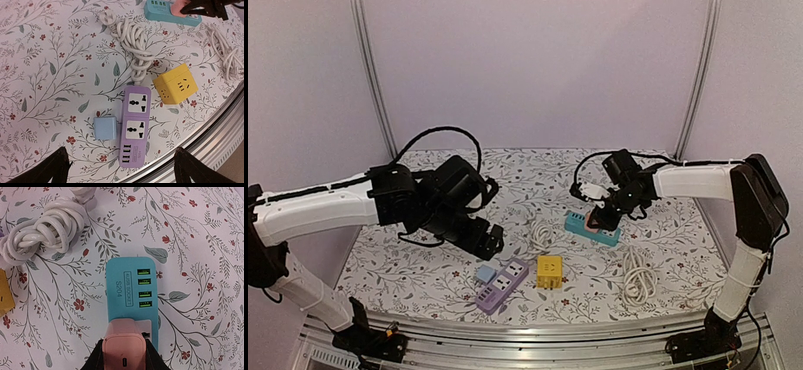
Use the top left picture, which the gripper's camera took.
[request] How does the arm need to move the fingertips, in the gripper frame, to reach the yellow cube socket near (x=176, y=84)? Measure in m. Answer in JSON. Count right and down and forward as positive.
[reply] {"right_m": 0.095, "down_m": -0.005, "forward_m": 0.135}
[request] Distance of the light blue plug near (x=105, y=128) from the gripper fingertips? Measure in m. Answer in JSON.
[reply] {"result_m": 0.138}
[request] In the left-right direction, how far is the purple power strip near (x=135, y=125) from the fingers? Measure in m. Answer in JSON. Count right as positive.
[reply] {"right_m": 0.025}
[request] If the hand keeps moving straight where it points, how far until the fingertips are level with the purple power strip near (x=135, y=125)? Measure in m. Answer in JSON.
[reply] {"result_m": 0.118}
